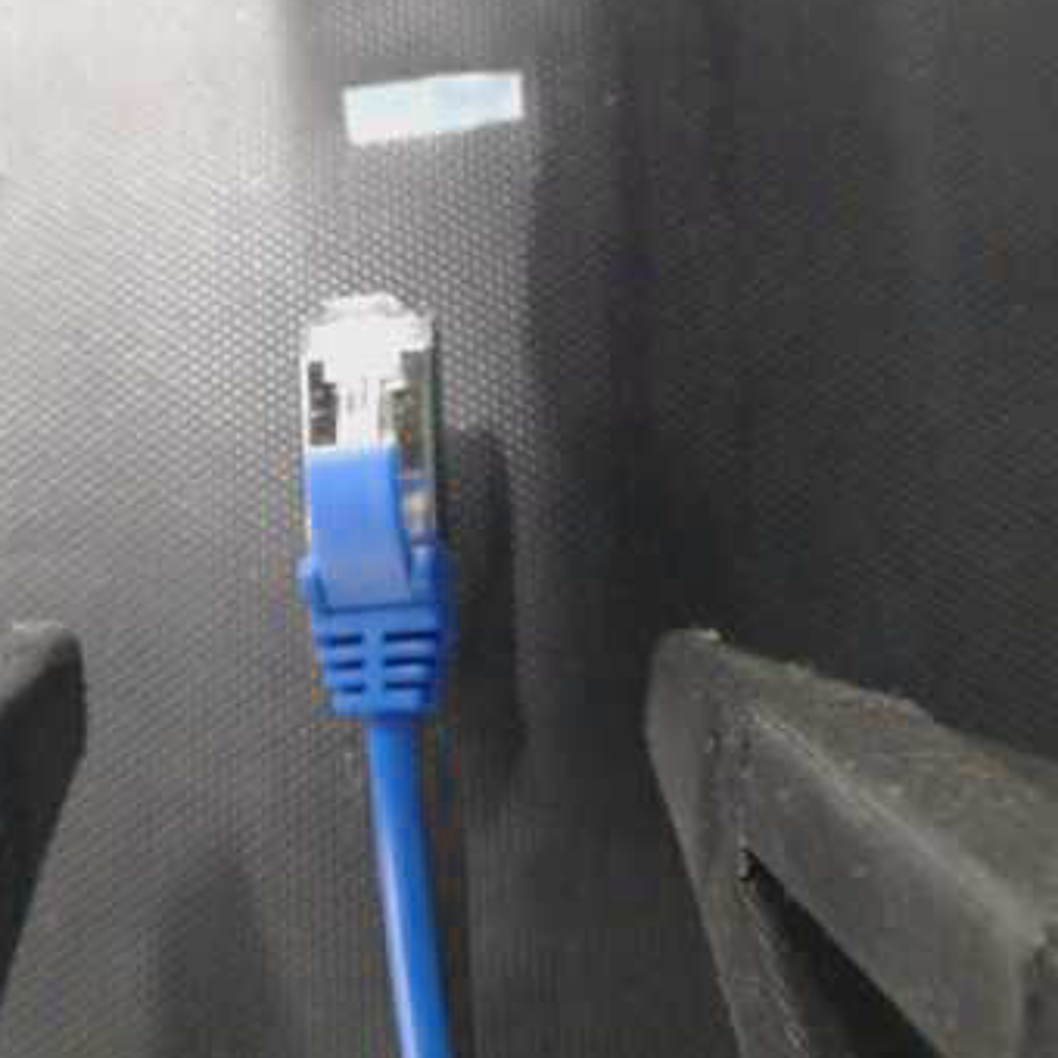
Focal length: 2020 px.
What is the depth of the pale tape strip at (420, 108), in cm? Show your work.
Real size ≈ 1.8 cm
Endpoints: (342, 119), (524, 94)
Apparent size = √((524 − 342)² + (119 − 94)²) = 184 px
Distance = focal length × real size ÷ apparent size = 2020 × 1.8 ÷ 184 = 19.8 cm
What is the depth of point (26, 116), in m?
0.203
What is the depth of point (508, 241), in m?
0.193
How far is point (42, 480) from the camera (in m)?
0.195
